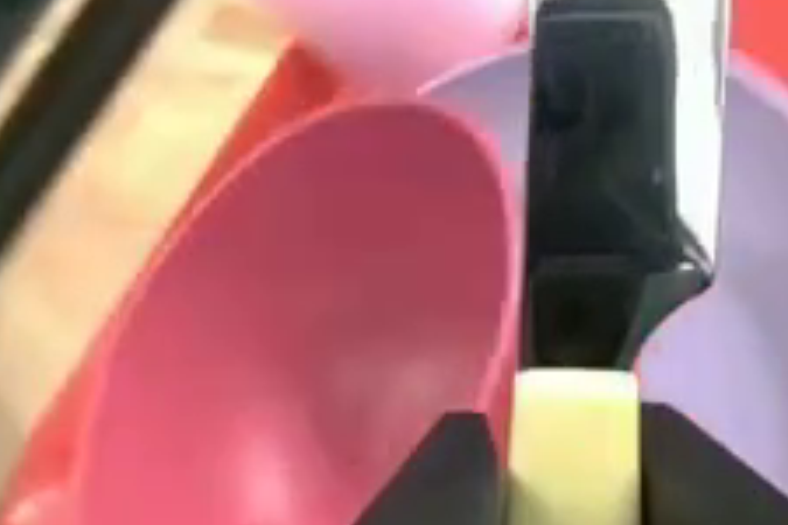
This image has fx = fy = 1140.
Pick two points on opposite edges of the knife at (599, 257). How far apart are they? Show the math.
Physical span: about 1.7 cm
Edge pixels: (525, 254), (714, 263)
Span in pixels = sqrt((714 - 525)^2 + (263 - 254)^2) = 189 px
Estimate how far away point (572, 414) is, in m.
0.093
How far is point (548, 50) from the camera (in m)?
0.106
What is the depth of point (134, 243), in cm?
54.4
